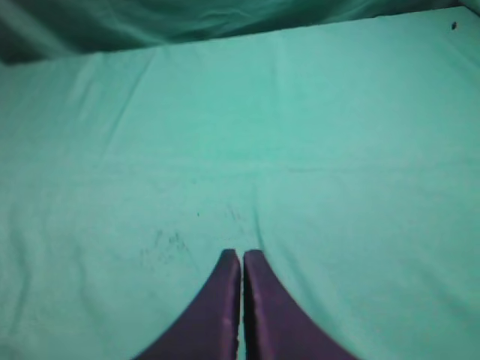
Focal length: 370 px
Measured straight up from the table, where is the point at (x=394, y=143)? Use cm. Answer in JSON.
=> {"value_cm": 0.0}
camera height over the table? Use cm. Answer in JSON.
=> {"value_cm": 29.7}
